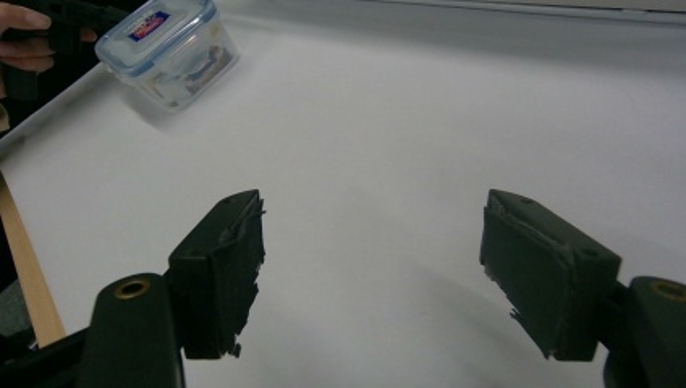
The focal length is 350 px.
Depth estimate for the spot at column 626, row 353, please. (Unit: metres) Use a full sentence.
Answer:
The depth of the spot at column 626, row 353 is 0.064 m.
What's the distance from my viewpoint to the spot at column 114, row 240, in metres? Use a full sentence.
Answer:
The z-distance from the camera to the spot at column 114, row 240 is 0.240 m.
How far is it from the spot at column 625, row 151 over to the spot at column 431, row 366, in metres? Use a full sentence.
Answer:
The segment joining the spot at column 625, row 151 and the spot at column 431, row 366 has a length of 0.123 m.
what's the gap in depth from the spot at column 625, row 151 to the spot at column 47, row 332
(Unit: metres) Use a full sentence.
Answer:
The additional distance from the camera to the spot at column 47, row 332, beyond the spot at column 625, row 151, is 0.066 m.
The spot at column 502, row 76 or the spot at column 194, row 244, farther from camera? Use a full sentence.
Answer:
Given the spot at column 502, row 76 and the spot at column 194, row 244, the farther one from the lens is the spot at column 502, row 76.
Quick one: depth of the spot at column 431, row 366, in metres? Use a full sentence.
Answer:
The spot at column 431, row 366 sits 0.133 m from the camera.
